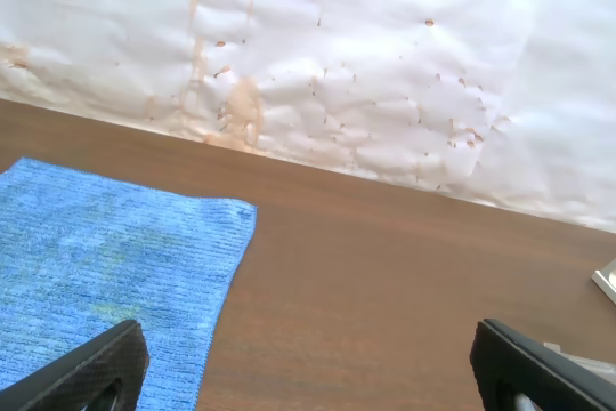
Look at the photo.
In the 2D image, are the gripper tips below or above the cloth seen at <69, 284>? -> The gripper tips appear below the cloth seen at <69, 284> in the 2D image.
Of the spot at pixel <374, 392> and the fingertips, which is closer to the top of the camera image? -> The fingertips are nearer the top of the camera image than the spot at pixel <374, 392>.
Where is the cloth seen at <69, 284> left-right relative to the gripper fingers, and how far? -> 20.4 cm left to line up with the cloth seen at <69, 284>.
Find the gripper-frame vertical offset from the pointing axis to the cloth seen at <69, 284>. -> The TCP, moving up or down in the gripper's frame to center on the cloth seen at <69, 284>, needs to go 12.1 cm down.
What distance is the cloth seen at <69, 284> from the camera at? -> That's 30.7 cm.
